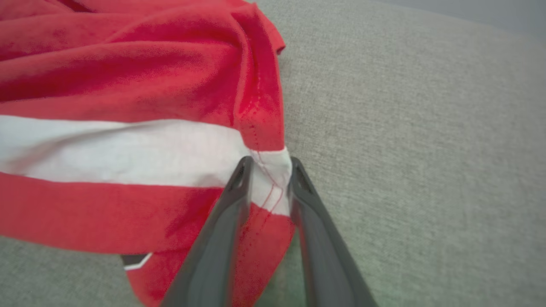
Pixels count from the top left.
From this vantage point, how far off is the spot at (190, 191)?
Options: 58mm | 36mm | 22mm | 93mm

93mm

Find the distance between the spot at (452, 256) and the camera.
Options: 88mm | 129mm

88mm

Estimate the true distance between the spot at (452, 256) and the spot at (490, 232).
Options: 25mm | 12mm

25mm

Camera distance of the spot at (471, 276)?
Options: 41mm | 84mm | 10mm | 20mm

84mm

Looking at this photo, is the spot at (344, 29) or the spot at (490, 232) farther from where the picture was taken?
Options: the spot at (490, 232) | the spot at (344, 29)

the spot at (344, 29)

